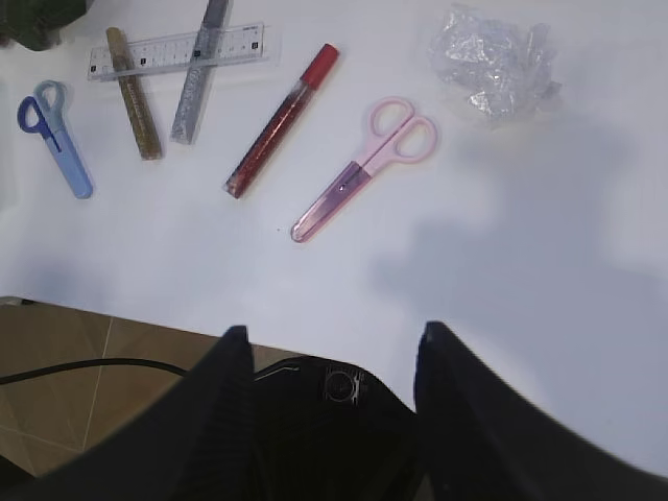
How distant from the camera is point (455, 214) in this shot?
331 millimetres

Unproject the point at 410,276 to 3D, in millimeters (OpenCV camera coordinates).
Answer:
(49, 30, 333)

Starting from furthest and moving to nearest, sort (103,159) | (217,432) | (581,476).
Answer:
(103,159)
(217,432)
(581,476)

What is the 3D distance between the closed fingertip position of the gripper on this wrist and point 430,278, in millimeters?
217

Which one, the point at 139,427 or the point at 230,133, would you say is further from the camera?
the point at 230,133

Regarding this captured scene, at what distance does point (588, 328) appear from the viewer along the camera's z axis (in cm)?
29.5

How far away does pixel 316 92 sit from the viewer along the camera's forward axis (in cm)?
38.0

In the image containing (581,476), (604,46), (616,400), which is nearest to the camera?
(581,476)

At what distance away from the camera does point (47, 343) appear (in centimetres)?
138.9

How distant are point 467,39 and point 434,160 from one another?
7.7 cm

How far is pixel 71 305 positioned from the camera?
1.361 ft

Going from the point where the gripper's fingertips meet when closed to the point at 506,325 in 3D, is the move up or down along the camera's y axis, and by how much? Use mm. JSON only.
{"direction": "down", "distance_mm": 31}

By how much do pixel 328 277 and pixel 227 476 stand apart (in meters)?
0.256

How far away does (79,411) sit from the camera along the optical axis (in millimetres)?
1319

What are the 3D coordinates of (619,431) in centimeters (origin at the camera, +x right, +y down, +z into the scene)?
(15.5, 11.0, 28.2)

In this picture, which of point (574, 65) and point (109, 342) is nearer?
point (574, 65)

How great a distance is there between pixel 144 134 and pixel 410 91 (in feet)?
0.693

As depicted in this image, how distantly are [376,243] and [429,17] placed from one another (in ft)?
0.542

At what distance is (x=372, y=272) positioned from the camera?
34.1 cm

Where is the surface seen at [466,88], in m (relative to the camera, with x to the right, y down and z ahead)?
(0.088, -0.096, 0.346)

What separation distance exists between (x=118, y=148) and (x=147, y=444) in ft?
1.318

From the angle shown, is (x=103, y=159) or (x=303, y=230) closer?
(x=303, y=230)

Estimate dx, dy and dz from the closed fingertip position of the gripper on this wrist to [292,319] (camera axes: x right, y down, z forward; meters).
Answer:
(-0.029, 0.036, 0.232)

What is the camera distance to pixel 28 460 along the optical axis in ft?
4.421

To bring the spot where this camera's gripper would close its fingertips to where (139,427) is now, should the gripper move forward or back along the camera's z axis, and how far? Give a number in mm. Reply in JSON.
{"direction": "back", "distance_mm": 45}

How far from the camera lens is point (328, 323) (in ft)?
1.131

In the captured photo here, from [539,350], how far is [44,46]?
1.595 ft
